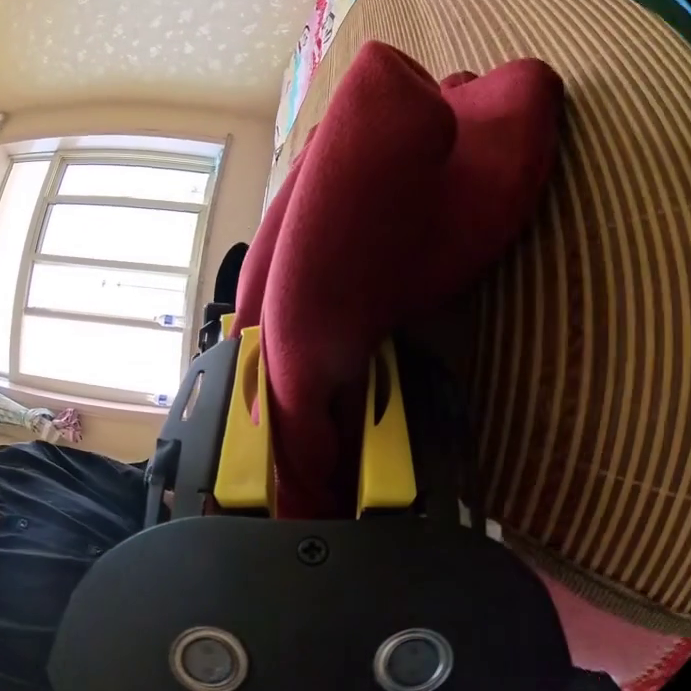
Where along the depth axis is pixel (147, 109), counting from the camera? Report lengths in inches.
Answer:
53.4 inches.
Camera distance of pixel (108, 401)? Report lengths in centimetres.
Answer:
Somewhere near 166.3 centimetres.
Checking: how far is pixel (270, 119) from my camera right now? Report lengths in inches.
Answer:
The depth is 67.6 inches.
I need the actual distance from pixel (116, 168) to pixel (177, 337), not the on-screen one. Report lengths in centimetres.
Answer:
Around 161.8 centimetres, point to point.
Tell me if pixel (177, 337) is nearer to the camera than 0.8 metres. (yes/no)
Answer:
No.
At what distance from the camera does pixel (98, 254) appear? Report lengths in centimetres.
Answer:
Pixel (98, 254) sits about 157.8 centimetres away.
